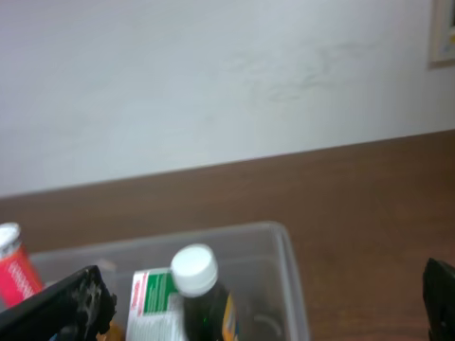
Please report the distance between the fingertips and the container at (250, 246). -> Distance is 18.6 centimetres.
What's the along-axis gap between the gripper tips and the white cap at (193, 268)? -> 9.1 centimetres.
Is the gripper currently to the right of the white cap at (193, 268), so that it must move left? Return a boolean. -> true
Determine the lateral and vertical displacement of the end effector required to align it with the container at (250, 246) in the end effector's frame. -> Go 0.1 centimetres to the left and 10.8 centimetres down.
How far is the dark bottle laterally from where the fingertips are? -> From here, 3.1 centimetres to the left.
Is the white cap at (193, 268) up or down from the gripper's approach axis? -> Move down.
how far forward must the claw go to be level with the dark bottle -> Around 8.7 centimetres to go.
